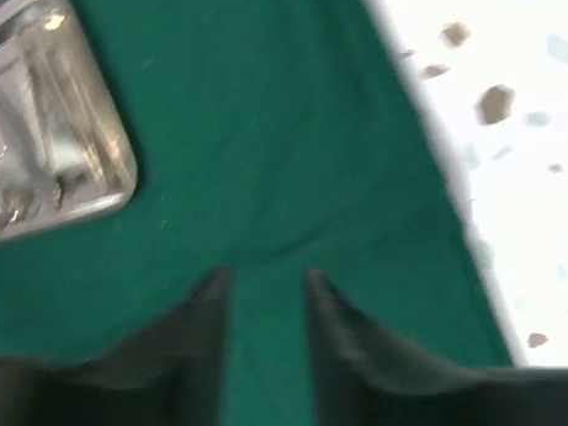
**does the camera sit more than 70 cm from the spot at (77, 301)
(a) Yes (b) No**
(b) No

**Does the spot at (561, 140) appear deeper in the image than the spot at (203, 345)?
(a) No (b) Yes**
(b) Yes

**Depth-wise, which is further back, the cloth located at (272, 100) or the tray located at (112, 117)?
(a) the tray (b) the cloth**
(a) the tray

**closer to camera: the spot at (15, 301) or the spot at (381, 67)?
(a) the spot at (381, 67) (b) the spot at (15, 301)**
(a) the spot at (381, 67)

**Need depth of the spot at (380, 116) from the camera.
(a) 15.4 cm (b) 25.9 cm**
(b) 25.9 cm

**how far apart the tray located at (112, 117) and the cloth located at (272, 100)
(a) 12.4 cm (b) 8.1 cm**
(a) 12.4 cm

**What distance separates the spot at (243, 334) from the camera?
(a) 13.9 cm (b) 57.1 cm (c) 35.7 cm (d) 22.3 cm**
(c) 35.7 cm

